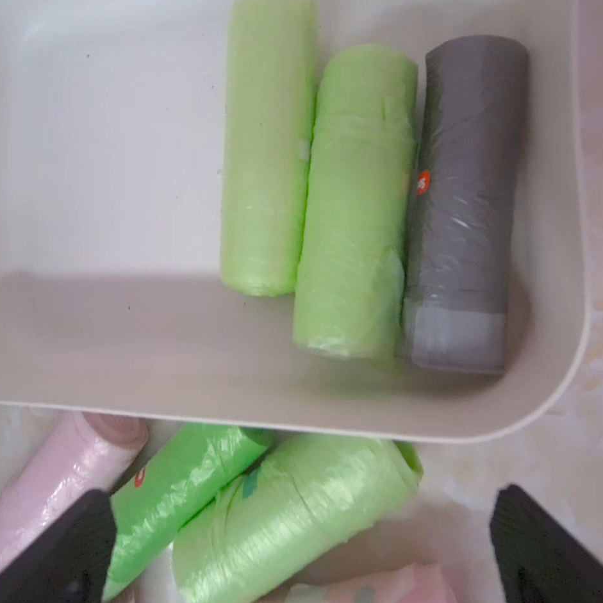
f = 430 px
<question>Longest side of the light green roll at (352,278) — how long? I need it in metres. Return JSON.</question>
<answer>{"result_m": 0.140}</answer>
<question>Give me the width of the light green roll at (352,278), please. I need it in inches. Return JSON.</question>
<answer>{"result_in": 1.9}</answer>
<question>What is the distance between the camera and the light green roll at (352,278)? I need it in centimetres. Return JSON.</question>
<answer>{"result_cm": 20.2}</answer>
